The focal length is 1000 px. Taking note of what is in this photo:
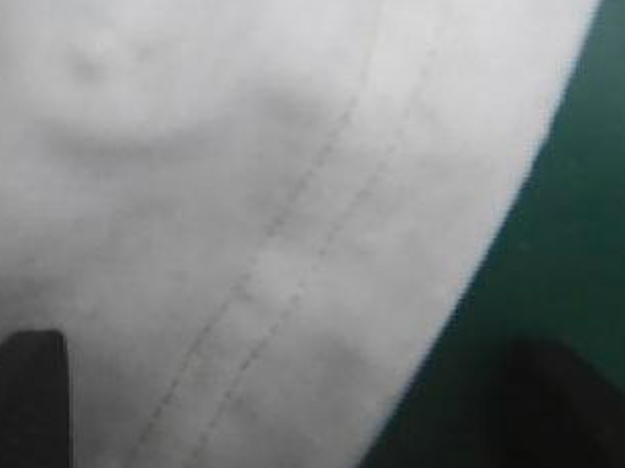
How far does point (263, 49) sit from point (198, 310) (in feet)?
0.100

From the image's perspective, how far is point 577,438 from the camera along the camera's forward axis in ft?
0.330

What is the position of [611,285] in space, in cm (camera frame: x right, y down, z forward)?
(3.2, 0.5, 11.0)

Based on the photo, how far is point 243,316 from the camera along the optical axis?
11.0cm

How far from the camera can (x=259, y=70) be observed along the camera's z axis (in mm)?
99

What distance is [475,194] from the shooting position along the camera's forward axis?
10.5 centimetres

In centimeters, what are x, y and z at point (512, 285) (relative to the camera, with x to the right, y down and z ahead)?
(2.1, 0.5, 11.0)

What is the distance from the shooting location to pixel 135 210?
0.108 metres

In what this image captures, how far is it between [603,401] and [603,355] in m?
0.012

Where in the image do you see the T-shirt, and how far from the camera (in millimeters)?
(33,7), 97 millimeters

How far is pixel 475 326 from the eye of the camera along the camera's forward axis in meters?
0.113

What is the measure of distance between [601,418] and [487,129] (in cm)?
3.0

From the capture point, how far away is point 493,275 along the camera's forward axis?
0.110m

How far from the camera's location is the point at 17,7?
97 millimetres
